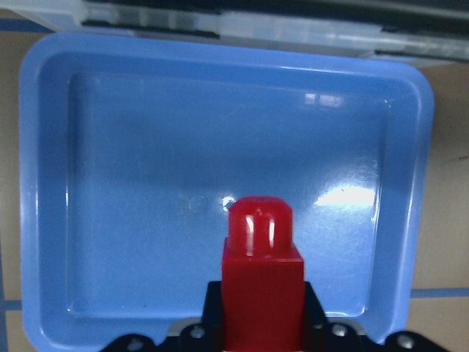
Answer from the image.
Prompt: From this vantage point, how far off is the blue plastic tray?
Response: Close to 10 inches.

